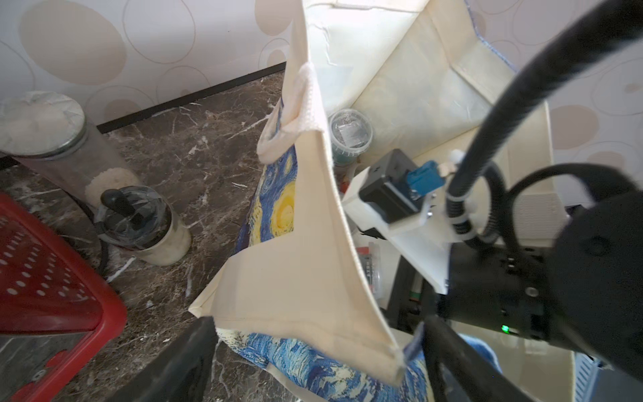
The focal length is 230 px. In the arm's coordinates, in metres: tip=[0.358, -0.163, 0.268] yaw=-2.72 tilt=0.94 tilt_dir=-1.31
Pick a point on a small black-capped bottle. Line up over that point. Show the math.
Small black-capped bottle: at (139, 222)
Spot straight below the gripper: (280, 321)
Offset right in the image ≈ -0.156 m
Offset up in the image ≈ 0.087 m
Image right, in the arm's axes = (cos(yaw), sin(yaw)) = (cos(-2.72), sin(-2.72)) = (-0.912, -0.409)
Image up, in the arm's axes = (-sin(yaw), cos(yaw)) = (0.409, -0.912)
Move = offset right × image right + offset up × image up = -0.156 × (-0.912, -0.409) + 0.087 × (0.409, -0.912) = (0.178, -0.016) m
Target = tip + move = (0.358, -0.163) + (0.178, -0.016) = (0.536, -0.179) m
Distance to move = √(0.178² + (-0.016)²) = 0.179 m
Lined up before moving (within 0.02 m)? 0.179 ≥ 0.02, so no
